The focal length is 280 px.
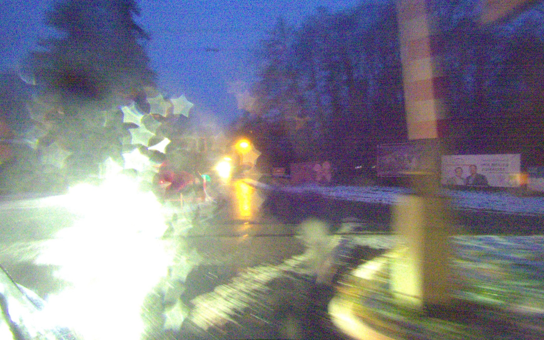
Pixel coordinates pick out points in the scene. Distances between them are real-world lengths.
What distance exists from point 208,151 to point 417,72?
10.4 m

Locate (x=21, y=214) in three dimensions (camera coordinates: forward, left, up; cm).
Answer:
(1104, 961, -174)

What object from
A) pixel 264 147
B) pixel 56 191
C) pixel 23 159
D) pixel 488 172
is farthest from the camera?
pixel 264 147

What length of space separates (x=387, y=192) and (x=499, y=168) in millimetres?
5433

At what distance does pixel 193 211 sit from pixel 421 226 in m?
13.3

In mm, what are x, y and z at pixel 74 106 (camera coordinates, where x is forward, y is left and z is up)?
(21207, 14495, 4525)

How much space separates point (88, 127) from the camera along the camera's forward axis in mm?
21700

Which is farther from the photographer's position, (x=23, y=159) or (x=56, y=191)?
(x=23, y=159)

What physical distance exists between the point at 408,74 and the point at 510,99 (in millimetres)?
22548

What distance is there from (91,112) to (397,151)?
22430 millimetres

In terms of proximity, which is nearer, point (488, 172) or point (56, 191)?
point (488, 172)

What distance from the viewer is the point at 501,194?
43.8 feet

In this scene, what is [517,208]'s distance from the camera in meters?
9.77

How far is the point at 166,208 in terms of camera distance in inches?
430

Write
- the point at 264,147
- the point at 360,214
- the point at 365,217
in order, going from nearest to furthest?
the point at 365,217, the point at 360,214, the point at 264,147

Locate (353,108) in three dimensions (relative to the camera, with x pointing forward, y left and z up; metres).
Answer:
(32.56, -9.84, 6.77)

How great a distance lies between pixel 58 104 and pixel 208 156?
7.43m

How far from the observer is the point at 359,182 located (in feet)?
65.2

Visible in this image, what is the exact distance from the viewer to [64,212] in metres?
11.4

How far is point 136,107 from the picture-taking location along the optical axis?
26794mm

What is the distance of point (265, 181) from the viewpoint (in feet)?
93.2

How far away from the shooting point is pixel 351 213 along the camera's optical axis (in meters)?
9.67

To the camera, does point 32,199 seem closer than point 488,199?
No
